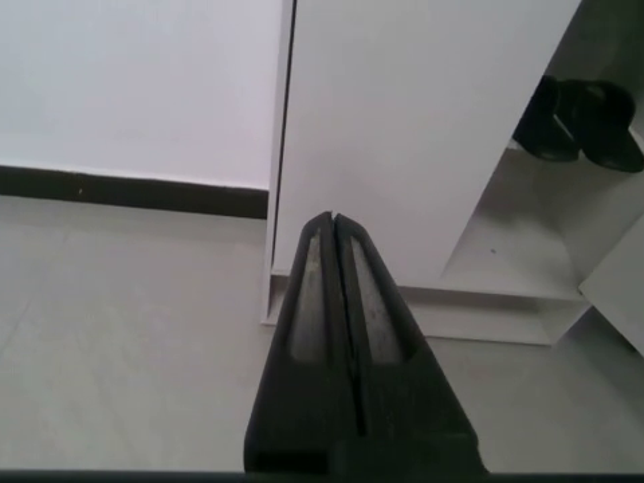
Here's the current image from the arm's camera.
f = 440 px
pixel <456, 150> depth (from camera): 427 mm
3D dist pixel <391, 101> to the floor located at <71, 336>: 506 mm
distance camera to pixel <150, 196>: 725 mm
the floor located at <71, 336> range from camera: 567 mm
